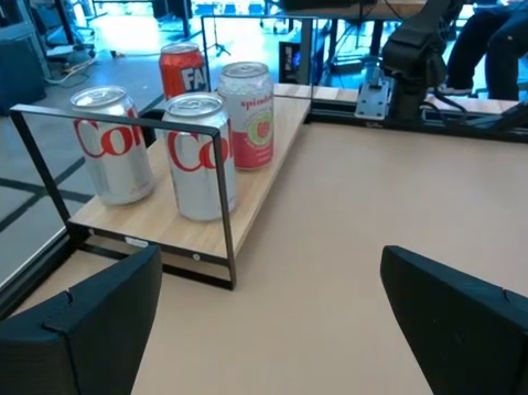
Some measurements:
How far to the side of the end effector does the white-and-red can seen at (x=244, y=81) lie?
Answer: About 0.2 in left, I think.
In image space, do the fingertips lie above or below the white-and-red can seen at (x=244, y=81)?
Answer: In the photo, the fingertips are below the white-and-red can seen at (x=244, y=81).
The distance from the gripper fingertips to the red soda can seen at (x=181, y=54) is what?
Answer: Distance is 17.2 in.
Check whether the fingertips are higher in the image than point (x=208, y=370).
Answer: Yes.
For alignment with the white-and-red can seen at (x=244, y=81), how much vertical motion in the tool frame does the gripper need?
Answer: Should be 1.7 in up.
